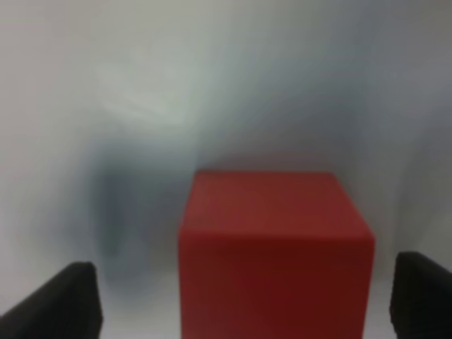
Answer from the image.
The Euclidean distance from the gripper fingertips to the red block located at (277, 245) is 4 cm.
